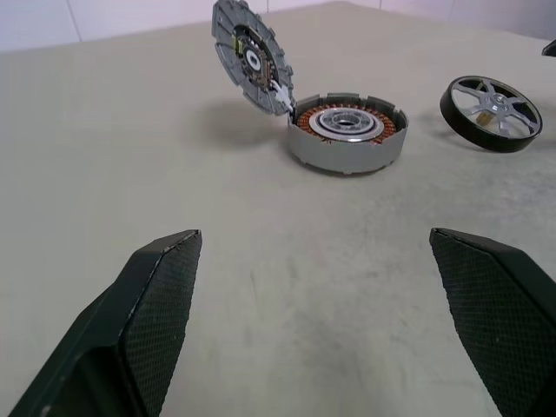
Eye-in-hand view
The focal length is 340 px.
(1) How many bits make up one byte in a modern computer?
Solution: Eight bits.
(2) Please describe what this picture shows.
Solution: Two dark gripper fingers extend over a light grey surface on which there are a round grey device with its cover raised, exposing copper-coloured parts inside, and a black-rimmed wheel with silver spokes.
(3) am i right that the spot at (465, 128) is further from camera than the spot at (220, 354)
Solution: Yes
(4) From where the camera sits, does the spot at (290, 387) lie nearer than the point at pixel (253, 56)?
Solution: Yes
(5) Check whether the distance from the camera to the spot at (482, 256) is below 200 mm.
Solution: Yes
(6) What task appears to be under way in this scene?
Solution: A gripper appears to be handling or approaching mechanical parts, possibly for assembly or disassembly.
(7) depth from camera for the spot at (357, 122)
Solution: 270 mm
